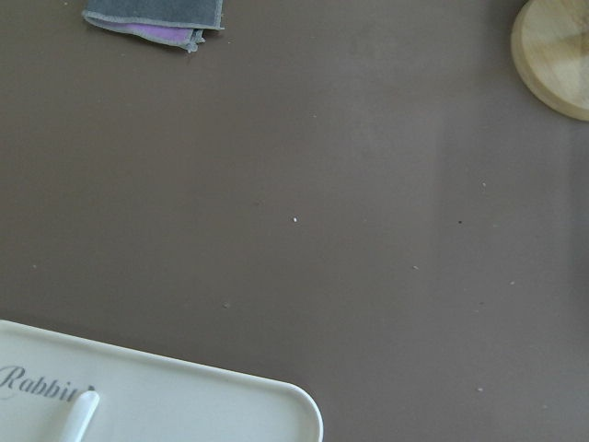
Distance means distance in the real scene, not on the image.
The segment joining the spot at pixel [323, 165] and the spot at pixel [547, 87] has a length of 224 mm.
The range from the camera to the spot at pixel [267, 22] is 425 mm.
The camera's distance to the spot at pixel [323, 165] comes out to 394 mm.
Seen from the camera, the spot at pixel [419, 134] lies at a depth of 401 mm.
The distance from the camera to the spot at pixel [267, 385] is 350 mm.
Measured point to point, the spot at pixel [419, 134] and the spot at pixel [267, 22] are 188 mm apart.
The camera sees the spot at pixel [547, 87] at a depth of 400 mm.
